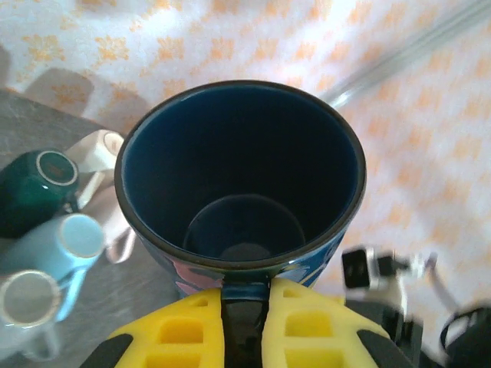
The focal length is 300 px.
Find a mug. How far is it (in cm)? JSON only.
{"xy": [241, 174], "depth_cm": 17.1}
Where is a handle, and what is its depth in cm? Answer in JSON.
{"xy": [72, 281], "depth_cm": 33.6}
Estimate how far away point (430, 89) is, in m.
0.698
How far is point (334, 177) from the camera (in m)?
0.132
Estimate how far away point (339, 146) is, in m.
0.124
